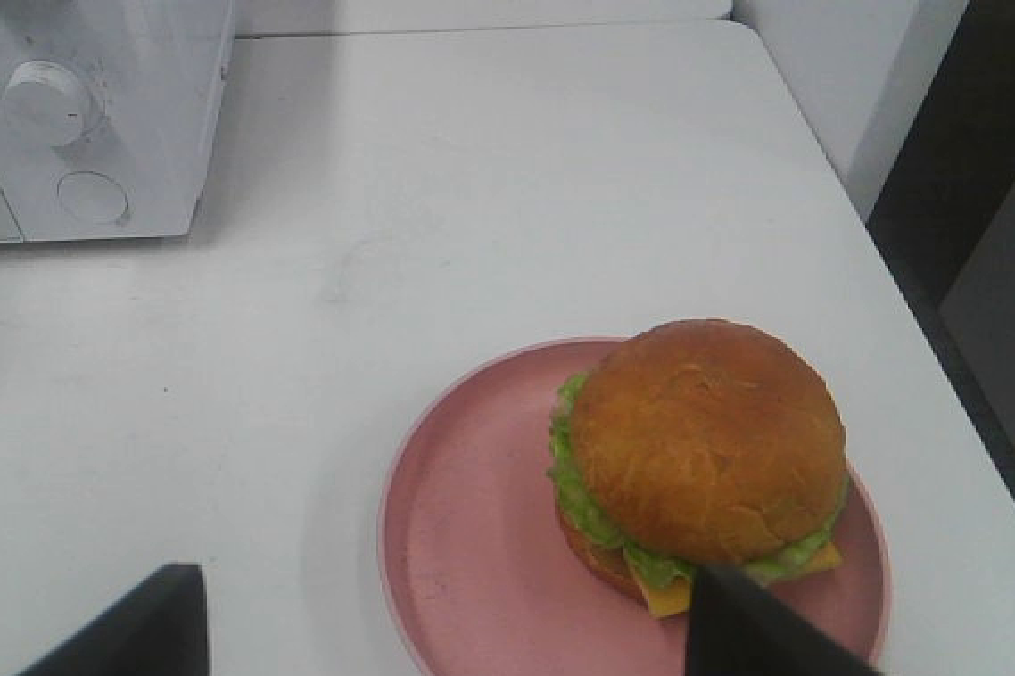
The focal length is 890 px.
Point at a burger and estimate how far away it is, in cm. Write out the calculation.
Position in the image: (701, 441)
Edges: (556, 504), (838, 419)
Size in pixels = sqrt((838 - 556)**2 + (504 - 419)**2) = 295 px
Actual size ~ 10.7 cm
Depth = focal length * actual size / size in pixels = 890 * 10.7 / 295 = 32.3 cm
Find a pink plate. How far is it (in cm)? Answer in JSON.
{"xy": [468, 589], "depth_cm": 37.6}
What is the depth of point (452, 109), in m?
0.614
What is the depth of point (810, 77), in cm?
59.5
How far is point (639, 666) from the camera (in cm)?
35.3
